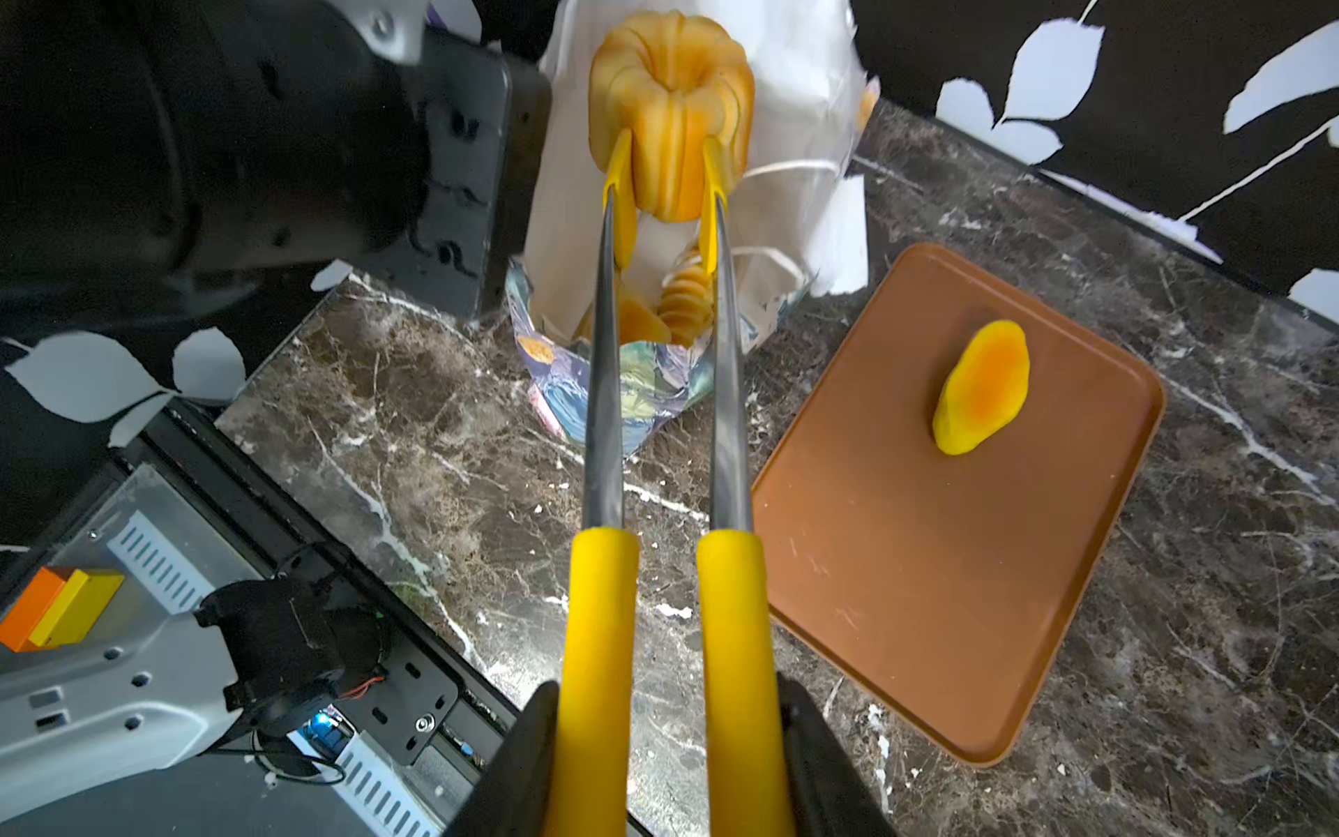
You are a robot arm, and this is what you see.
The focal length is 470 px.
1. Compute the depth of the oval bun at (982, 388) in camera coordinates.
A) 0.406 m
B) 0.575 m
A) 0.406 m
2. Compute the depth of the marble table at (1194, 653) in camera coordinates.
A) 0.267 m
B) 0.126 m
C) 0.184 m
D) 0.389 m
D) 0.389 m
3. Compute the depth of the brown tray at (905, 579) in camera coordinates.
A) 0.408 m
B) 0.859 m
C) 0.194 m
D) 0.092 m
A) 0.408 m
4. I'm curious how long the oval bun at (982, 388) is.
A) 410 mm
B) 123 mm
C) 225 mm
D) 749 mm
B) 123 mm
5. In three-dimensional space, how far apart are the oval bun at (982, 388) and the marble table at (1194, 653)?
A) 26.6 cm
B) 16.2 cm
A) 26.6 cm
